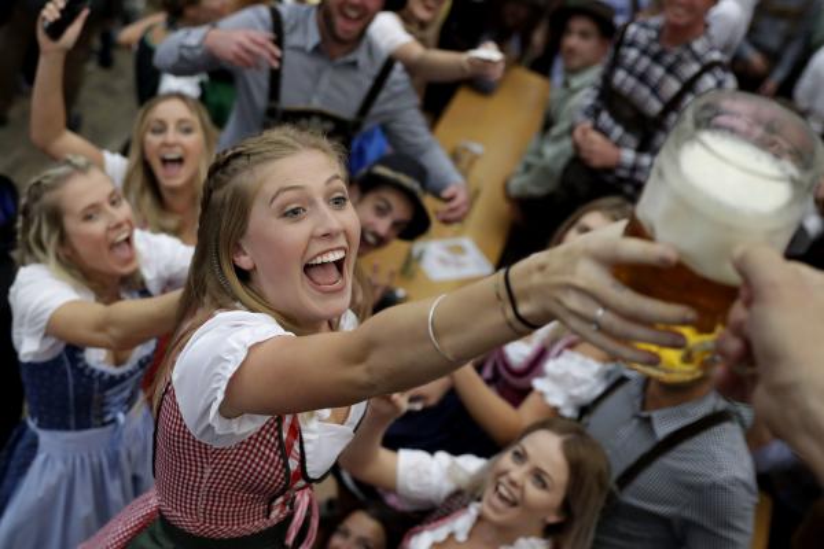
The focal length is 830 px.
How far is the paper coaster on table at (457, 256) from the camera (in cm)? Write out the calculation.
Endpoints: (418, 265), (487, 258)
Physical span: about 27.3 cm
Apparent span = sqrt((487 - 418)^2 + (265 - 258)^2) = 69 px
Depth = focal length * physical span / apparent span = 830 * 27.3 / 69 = 328.4 cm
